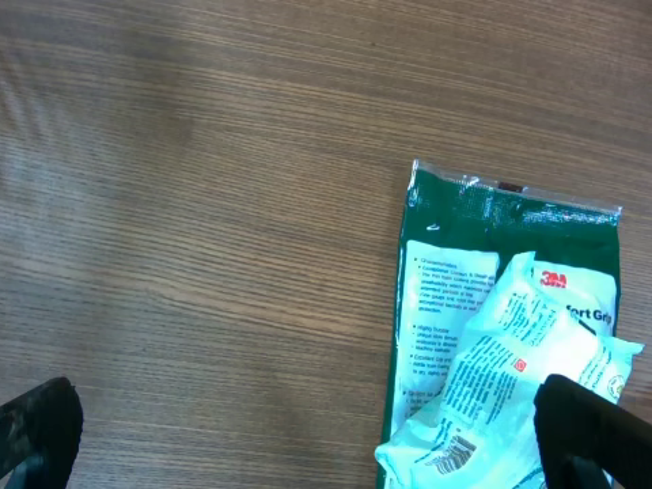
Operator: What is the true 3D distance from point (86, 428) to point (325, 465) (mm)?
Robot: roughly 119 mm
Operator: Check: point (241, 192) nearer than 300 mm to camera? Answer yes or no.
Robot: yes
Operator: Quick one: depth of point (345, 112) (mm)?
Robot: Roughly 257 mm from the viewpoint.
Operator: Any idea how far point (71, 378) is from point (345, 112) (mm)?
Robot: 202 mm or so.
Operator: How far does the camera sit from point (325, 465) (mm)?
Robot: About 224 mm from the camera.
Operator: what is distance between point (241, 192) and point (146, 93)
Measure in mm.
Robot: roughly 76 mm
Operator: Give me the depth of point (222, 264). Measure in mm.
Robot: It's roughly 231 mm from the lens.
Operator: How far from the camera would you say point (86, 428) is (mm)?
Robot: It's 208 mm away.
